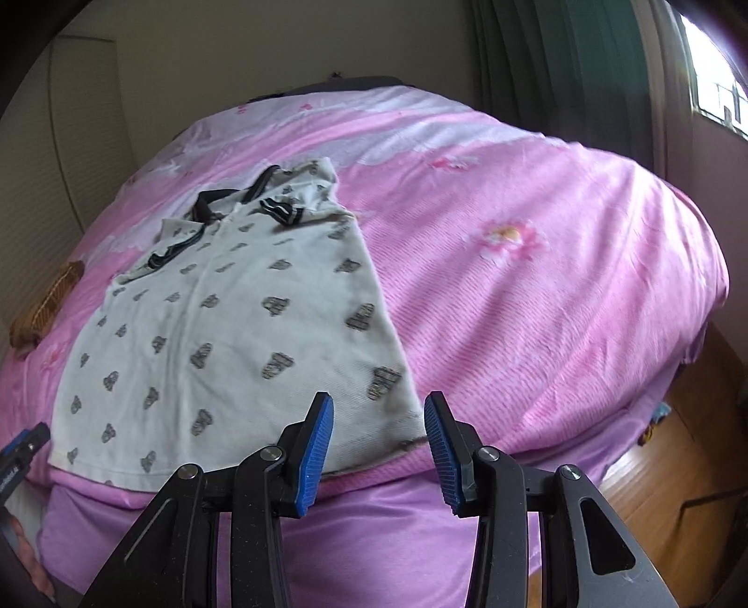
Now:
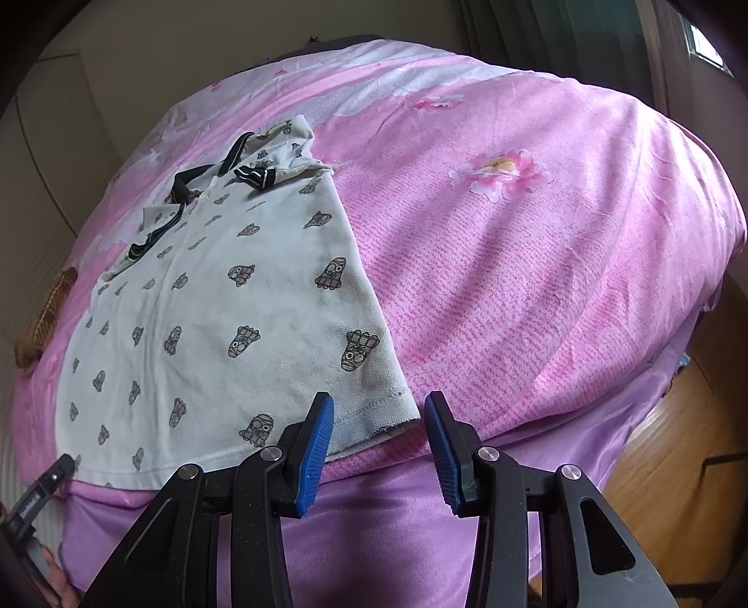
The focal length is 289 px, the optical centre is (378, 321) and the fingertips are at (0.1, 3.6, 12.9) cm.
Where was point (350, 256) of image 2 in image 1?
[377, 303]
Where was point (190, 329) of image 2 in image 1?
[221, 347]
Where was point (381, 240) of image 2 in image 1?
[403, 292]
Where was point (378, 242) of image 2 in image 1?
[401, 293]
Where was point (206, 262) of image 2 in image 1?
[237, 287]
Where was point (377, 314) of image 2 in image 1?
[400, 355]
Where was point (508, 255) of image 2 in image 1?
[509, 313]
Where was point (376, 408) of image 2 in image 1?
[395, 427]
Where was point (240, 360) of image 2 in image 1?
[274, 381]
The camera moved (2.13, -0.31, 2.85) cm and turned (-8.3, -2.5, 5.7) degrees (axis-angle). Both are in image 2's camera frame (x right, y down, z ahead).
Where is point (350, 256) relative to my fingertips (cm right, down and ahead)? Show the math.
In image 1: (377, 303)
Lens distortion: small
With the camera's turn undone = (377, 303) rotated by (8.3, 2.5, -5.7) degrees = (386, 260)
Disparity in x = 386 - 350 = 36 px
Pixels from centre = 386 - 378 = 8 px
Depth = (focal length * move right - pixels from centre * move ahead) / disparity = (289 * 2.13 - 8 * 2.85) / 36 = (615.57 - 22.8) / 36 = 592.77 / 36 = 16.5 cm
Right of the camera = (x - centre x) * depth / focal length = (350 - 378) * 16.5 / 289 = -1.6 cm
Down from the camera = (y - centre y) * depth / focal length = (256 - 321) * 16.5 / 289 = -3.7 cm
Offset = (right, down, depth) - fingertips = (-1.6, -3.7, 16.5) - (0.1, 3.6, 12.9) = (-1.7, -7.3, 3.6) cm
Between the fingers? no
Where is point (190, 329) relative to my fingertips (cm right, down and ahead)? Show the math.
In image 1: (221, 347)
Lens distortion: too large to triangulate
Depth: about 16.1 cm
Right of the camera: about -12.4 cm
Down from the camera: about 0.5 cm
Offset = (right, down, depth) - fingertips = (-12.4, 0.5, 16.1) - (0.1, 3.6, 12.9) = (-12.5, -3.1, 3.2) cm
Between the fingers? no
